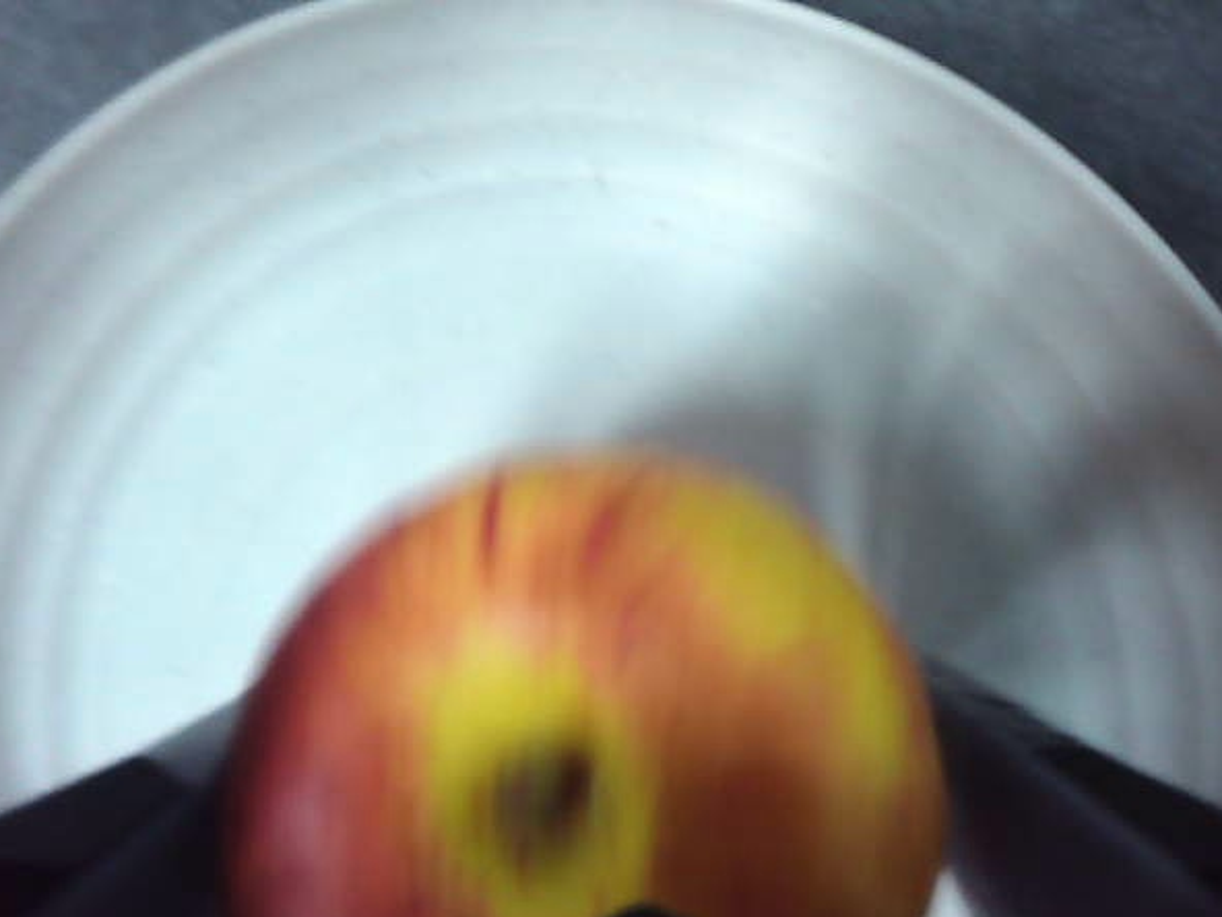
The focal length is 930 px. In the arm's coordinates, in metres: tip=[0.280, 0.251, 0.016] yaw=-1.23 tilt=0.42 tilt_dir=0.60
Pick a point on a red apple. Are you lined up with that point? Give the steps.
Red apple: pixel (581, 744)
Where the gripper would land: (626, 672)
Error right in the picture ≈ 0.002 m
Error up in the picture ≈ 0.002 m
Picture right, in the arm's axes = (cos(yaw), sin(yaw)) = (cos(-1.23), sin(-1.23)) = (0.334, -0.942)
Picture up, in the arm's axes = (-sin(yaw), cos(yaw)) = (0.942, 0.334)
Move = error right * picture right + error up * picture up = 0.002 * (0.334, -0.942) + 0.002 * (0.942, 0.334) = (0.003, -0.001) m
Target = tip + move = (0.280, 0.251) + (0.003, -0.001) = (0.283, 0.250) m
Length of the move = sqrt(0.003^2 + (-0.001)^2) = 0.003 m
Lined up (within 0.02 m)? 0.003 < 0.02, so yes
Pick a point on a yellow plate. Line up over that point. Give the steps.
Yellow plate: pixel (364, 310)
Where the gripper would land: (626, 672)
Error right in the picture ≈ -0.038 m
Error up in the picture ≈ 0.052 m
Picture right, in the arm's axes = (cos(yaw), sin(yaw)) = (cos(-1.23), sin(-1.23)) = (0.334, -0.942)
Picture up, in the arm's axes = (-sin(yaw), cos(yaw)) = (0.942, 0.334)
Move = error right * picture right + error up * picture up = -0.038 * (0.334, -0.942) + 0.052 * (0.942, 0.334) = (0.036, 0.053) m
Target = tip + move = (0.280, 0.251) + (0.036, 0.053) = (0.316, 0.304) m
Length of the move = sqrt(0.036^2 + 0.053^2) = 0.064 m
Lined up before moving (within 0.02 m)? 0.064 >= 0.02, so no
